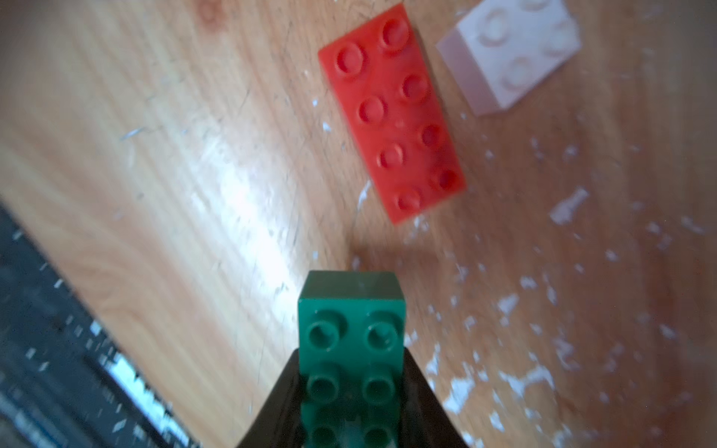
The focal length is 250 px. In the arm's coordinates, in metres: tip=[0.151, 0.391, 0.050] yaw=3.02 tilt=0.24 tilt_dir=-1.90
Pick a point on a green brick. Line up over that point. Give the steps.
Green brick: at (351, 329)
Spot straight below the gripper: (352, 361)
Error right in the picture ≈ -0.002 m
Error up in the picture ≈ 0.024 m
Picture right, in the arm's axes = (cos(yaw), sin(yaw)) = (cos(3.02), sin(3.02)) = (-0.993, 0.121)
Picture up, in the arm's axes = (-sin(yaw), cos(yaw)) = (-0.121, -0.993)
Move = error right × picture right + error up × picture up = -0.002 × (-0.993, 0.121) + 0.024 × (-0.121, -0.993) = (-0.001, -0.024) m
Target = tip + move = (0.151, 0.391) + (-0.001, -0.024) = (0.150, 0.367) m
Distance to move = √((-0.001)² + (-0.024)²) = 0.024 m
Lined up before the move (within 0.02 m)? 0.024 ≥ 0.02, so no
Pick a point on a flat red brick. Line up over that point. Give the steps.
Flat red brick: at (391, 116)
Spot straight below the gripper: (352, 361)
Error right in the picture ≈ 0.013 m
Error up in the picture ≈ 0.083 m
Picture right, in the arm's axes = (cos(yaw), sin(yaw)) = (cos(3.02), sin(3.02)) = (-0.993, 0.121)
Picture up, in the arm's axes = (-sin(yaw), cos(yaw)) = (-0.121, -0.993)
Move = error right × picture right + error up × picture up = 0.013 × (-0.993, 0.121) + 0.083 × (-0.121, -0.993) = (-0.023, -0.081) m
Target = tip + move = (0.151, 0.391) + (-0.023, -0.081) = (0.128, 0.310) m
Distance to move = √((-0.023)² + (-0.081)²) = 0.084 m
Lined up before the move (within 0.02 m)? 0.084 ≥ 0.02, so no
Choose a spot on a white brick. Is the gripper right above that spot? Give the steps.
White brick: at (512, 54)
Spot straight below the gripper: (352, 361)
Error right in the picture ≈ 0.053 m
Error up in the picture ≈ 0.102 m
Picture right, in the arm's axes = (cos(yaw), sin(yaw)) = (cos(3.02), sin(3.02)) = (-0.993, 0.121)
Picture up, in the arm's axes = (-sin(yaw), cos(yaw)) = (-0.121, -0.993)
Move = error right × picture right + error up × picture up = 0.053 × (-0.993, 0.121) + 0.102 × (-0.121, -0.993) = (-0.065, -0.095) m
Target = tip + move = (0.151, 0.391) + (-0.065, -0.095) = (0.086, 0.296) m
Distance to move = √((-0.065)² + (-0.095)²) = 0.115 m
Lined up (within 0.02 m)? 0.115 ≥ 0.02, so no
